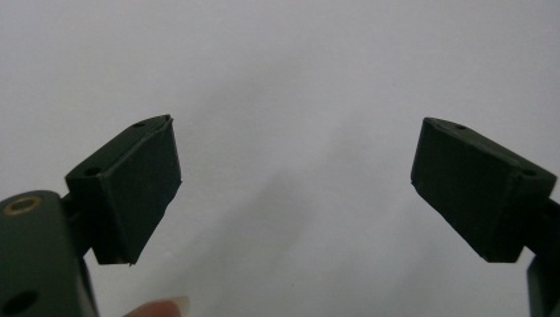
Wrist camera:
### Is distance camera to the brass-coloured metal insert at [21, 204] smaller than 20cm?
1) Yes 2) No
1

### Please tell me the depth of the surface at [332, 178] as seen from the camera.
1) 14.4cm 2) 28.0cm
1

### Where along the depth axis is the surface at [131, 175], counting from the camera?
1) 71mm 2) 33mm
1

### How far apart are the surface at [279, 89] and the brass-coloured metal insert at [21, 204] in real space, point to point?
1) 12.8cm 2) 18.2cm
1

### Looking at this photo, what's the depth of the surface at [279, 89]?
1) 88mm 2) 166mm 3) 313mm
2

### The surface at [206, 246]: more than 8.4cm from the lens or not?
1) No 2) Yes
2

